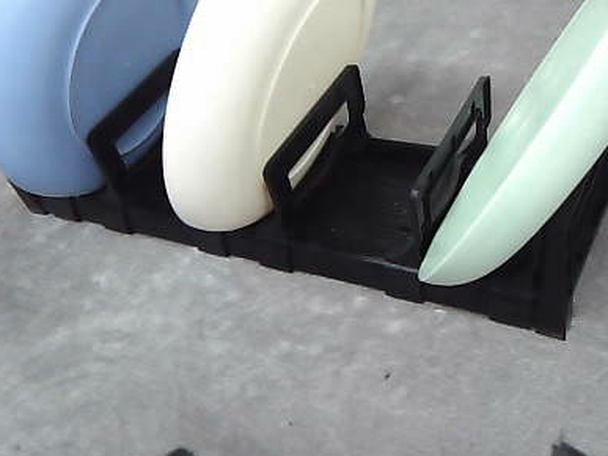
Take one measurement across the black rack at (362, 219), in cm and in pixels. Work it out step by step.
True size: about 12.4 cm
Edges: (299, 270), (347, 68)
Apparent size = sqrt((347 - 299)^2 + (270 - 68)^2) = 208 px
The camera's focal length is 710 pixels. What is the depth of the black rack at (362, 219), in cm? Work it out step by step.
Distance = focal length * true size / apparent size = 710 * 12.4 / 208 = 42.3 cm
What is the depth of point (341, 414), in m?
0.360
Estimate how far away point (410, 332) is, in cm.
38.5
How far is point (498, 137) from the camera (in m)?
0.377
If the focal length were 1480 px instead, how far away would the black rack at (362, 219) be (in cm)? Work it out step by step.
Distance = focal length * true size / apparent size = 1480 * 12.4 / 208 = 88.2 cm
